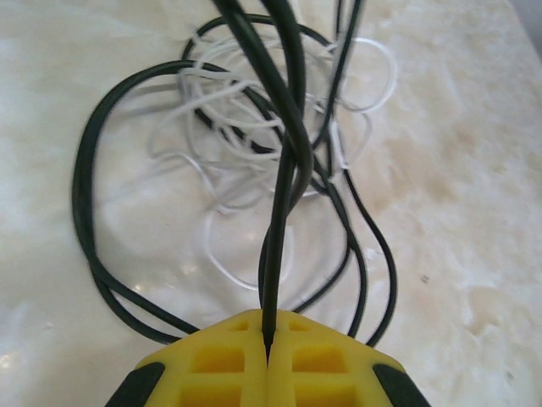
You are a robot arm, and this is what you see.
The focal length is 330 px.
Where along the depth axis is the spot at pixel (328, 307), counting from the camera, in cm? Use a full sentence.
In camera coordinates, the spot at pixel (328, 307) has a depth of 15.1cm.
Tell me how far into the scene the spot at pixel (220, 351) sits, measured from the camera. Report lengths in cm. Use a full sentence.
The distance between the lens and the spot at pixel (220, 351) is 7.2cm.
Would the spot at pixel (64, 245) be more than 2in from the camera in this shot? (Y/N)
Y
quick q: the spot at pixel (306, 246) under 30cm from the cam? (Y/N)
Y
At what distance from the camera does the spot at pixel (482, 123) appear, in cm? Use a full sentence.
Along the camera's viewing axis, the spot at pixel (482, 123) is 28.1cm out.
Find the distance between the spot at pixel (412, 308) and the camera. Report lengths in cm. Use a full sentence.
The distance between the lens and the spot at pixel (412, 308) is 17.8cm.
